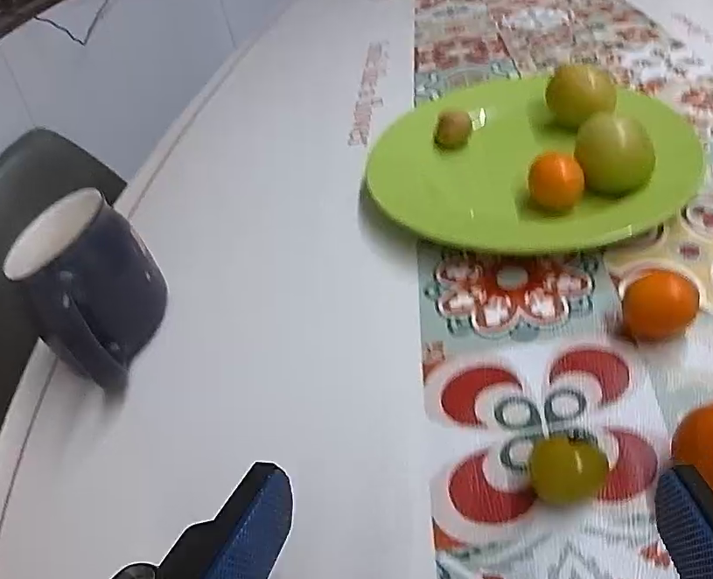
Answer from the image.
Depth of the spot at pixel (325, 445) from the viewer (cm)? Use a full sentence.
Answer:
Measured from the camera, the spot at pixel (325, 445) is 22.9 cm away.
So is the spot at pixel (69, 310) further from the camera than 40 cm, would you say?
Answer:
No.
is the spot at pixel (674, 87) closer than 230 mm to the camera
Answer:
No.
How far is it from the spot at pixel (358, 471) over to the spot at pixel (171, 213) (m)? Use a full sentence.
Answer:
In the real scene, the spot at pixel (358, 471) and the spot at pixel (171, 213) are separated by 0.301 m, point to point.
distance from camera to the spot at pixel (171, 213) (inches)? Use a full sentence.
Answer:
The spot at pixel (171, 213) has a depth from the camera of 17.0 in.
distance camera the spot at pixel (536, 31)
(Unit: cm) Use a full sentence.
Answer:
The z-distance from the camera to the spot at pixel (536, 31) is 53.6 cm.
